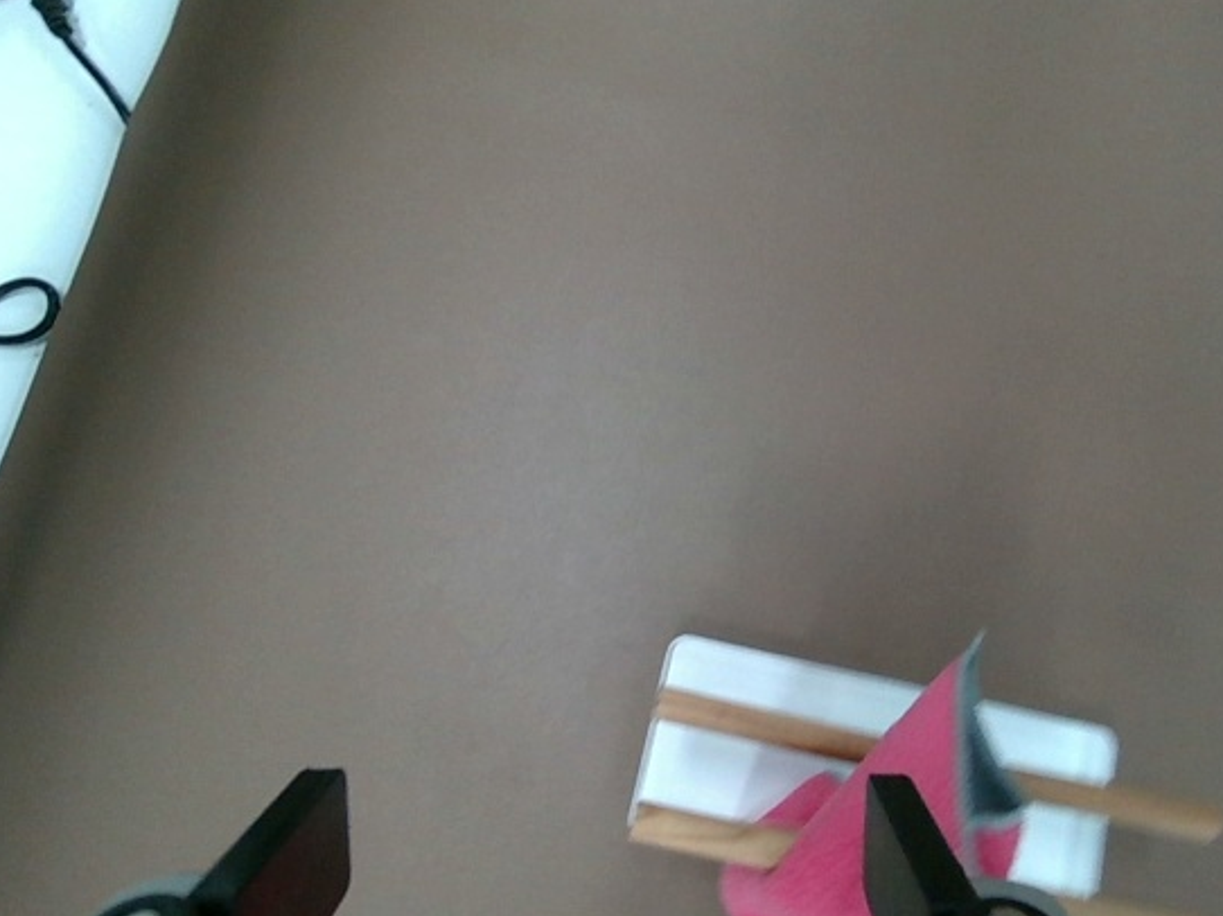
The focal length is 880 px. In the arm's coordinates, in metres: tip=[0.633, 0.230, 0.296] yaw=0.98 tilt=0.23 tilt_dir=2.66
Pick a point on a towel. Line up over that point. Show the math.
Towel: at (802, 910)
Going straight down, the gripper lands at: (664, 655)
Offset right in the image ~ 0.053 m
Offset up in the image ~ -0.081 m
Image right, in the arm's axes = (cos(yaw), sin(yaw)) = (cos(0.98), sin(0.98)) = (0.557, 0.830)
Image up, in the arm's axes = (-sin(yaw), cos(yaw)) = (-0.830, 0.557)
Move = offset right * image right + offset up * image up = 0.053 * (0.557, 0.830) + (-0.081) * (-0.830, 0.557) = (0.097, -0.001) m
New position = tip + move = (0.633, 0.230) + (0.097, -0.001) = (0.730, 0.229) m
Distance to move = sqrt(0.097**2 + (-0.001)**2) = 0.097 m
Lined up to begin with (within 0.02 m)? 0.097 >= 0.02, so no
